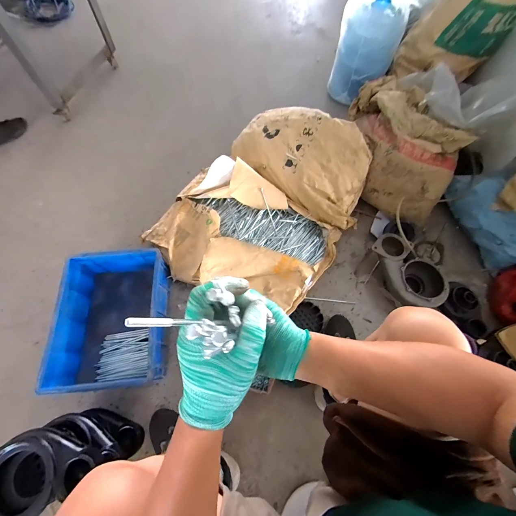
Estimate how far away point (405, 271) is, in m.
0.810
